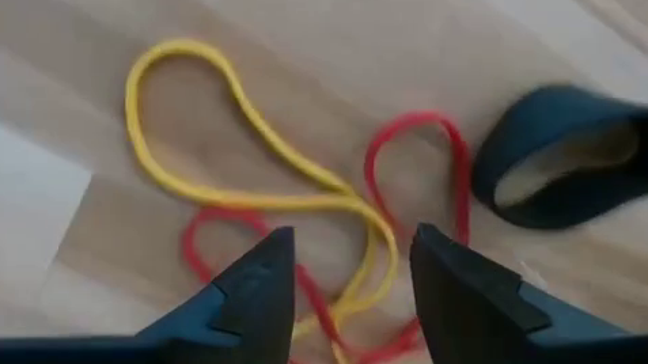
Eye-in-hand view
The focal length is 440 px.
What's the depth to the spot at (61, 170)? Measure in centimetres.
Approx. 11.2 centimetres.
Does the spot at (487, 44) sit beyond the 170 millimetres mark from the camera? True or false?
False.
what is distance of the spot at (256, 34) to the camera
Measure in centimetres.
Approx. 10.4 centimetres.
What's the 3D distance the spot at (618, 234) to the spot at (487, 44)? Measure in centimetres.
Approx. 7.5 centimetres.
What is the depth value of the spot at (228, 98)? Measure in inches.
Approx. 4.3 inches.
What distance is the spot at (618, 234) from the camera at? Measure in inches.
Approx. 5.3 inches.
